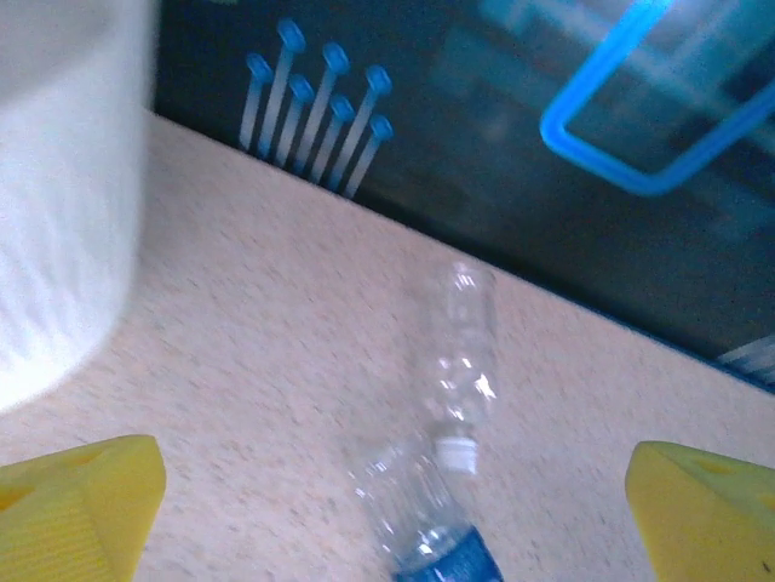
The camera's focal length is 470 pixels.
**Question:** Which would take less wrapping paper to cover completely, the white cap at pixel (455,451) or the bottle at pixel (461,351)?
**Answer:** the white cap

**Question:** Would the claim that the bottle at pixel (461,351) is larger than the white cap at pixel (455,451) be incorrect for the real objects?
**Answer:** no

